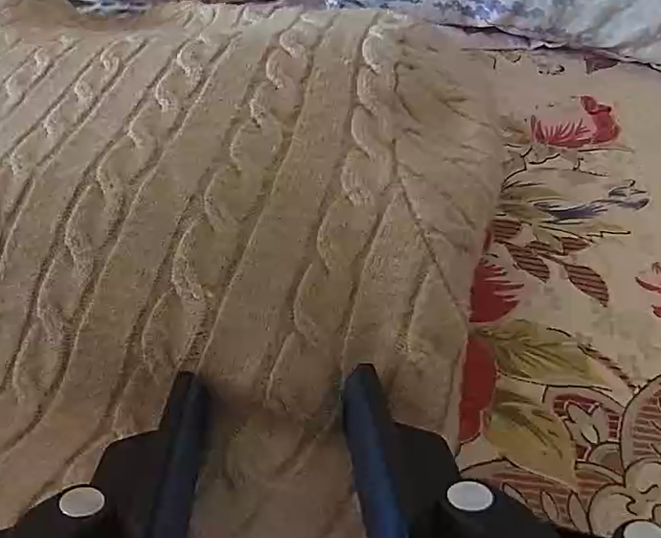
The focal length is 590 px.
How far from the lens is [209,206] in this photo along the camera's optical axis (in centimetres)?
13.4

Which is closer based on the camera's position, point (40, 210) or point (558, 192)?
point (40, 210)

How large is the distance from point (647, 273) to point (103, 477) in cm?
17.1

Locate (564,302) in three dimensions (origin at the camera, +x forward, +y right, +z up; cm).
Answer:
(17.1, 7.2, -1.1)

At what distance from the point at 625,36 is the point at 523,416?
0.189 m

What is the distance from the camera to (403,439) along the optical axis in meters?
0.095

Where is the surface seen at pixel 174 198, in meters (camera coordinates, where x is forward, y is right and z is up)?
(0.135, -0.037, 0.017)

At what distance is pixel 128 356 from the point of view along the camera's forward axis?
0.119 metres

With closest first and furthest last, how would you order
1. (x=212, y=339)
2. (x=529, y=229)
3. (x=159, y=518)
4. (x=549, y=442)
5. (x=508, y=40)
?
(x=159, y=518) < (x=212, y=339) < (x=549, y=442) < (x=529, y=229) < (x=508, y=40)

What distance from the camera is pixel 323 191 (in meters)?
0.139

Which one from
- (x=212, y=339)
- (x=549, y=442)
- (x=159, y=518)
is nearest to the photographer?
(x=159, y=518)

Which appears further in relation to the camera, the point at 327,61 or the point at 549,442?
the point at 327,61

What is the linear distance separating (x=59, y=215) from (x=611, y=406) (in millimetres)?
152

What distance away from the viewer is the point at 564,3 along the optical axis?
231 mm

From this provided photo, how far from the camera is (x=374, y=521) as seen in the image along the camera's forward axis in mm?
84

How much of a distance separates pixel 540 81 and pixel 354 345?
187mm

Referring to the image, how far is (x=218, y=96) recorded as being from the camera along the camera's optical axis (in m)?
0.159

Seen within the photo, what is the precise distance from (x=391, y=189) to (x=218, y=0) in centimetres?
21.0

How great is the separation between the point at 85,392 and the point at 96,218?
41 millimetres

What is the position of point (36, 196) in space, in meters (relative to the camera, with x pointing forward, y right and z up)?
(0.134, -0.073, 0.018)

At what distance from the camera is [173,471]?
8.7 centimetres

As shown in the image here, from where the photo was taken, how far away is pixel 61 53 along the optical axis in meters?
0.181
